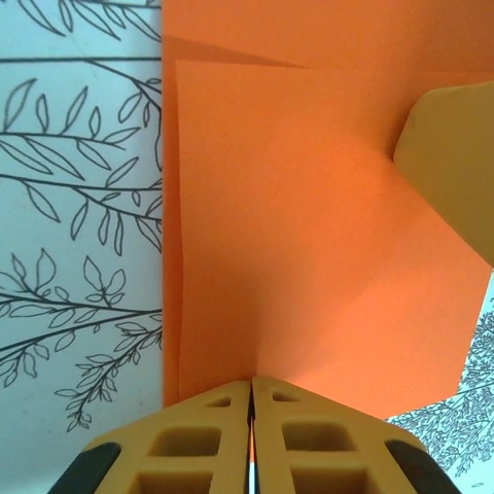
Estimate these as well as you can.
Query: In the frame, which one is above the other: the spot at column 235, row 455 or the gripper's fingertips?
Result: The gripper's fingertips.
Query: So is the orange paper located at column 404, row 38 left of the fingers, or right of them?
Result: Right.
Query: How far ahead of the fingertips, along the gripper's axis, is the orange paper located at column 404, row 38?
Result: Roughly 20 millimeters.
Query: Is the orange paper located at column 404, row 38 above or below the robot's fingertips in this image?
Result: Above.
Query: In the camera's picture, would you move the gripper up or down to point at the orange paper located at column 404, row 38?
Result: Up.
